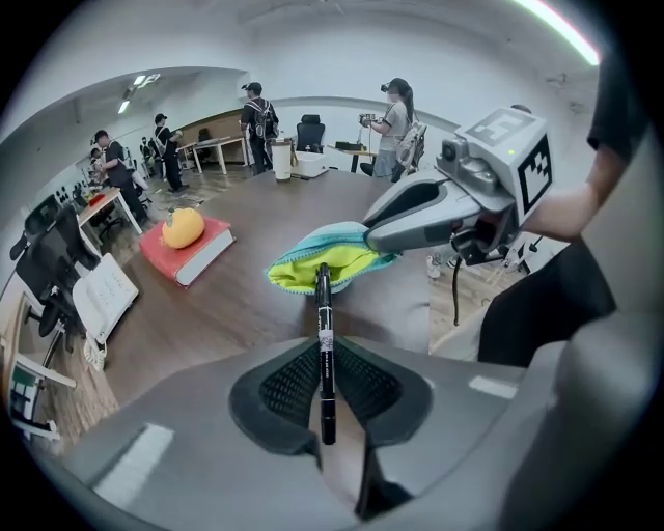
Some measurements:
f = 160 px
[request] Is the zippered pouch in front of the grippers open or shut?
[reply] Held open
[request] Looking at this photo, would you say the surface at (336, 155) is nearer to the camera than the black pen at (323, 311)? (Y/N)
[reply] N
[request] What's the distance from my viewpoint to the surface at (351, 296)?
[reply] 288 millimetres from the camera.
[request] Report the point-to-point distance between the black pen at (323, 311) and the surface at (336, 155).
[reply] approx 3191 millimetres
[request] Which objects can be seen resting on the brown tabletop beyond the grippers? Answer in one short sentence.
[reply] A thick red book with a round yellow-orange object on it, a pale cup with a dark lid, and a white box are on the tabletop.
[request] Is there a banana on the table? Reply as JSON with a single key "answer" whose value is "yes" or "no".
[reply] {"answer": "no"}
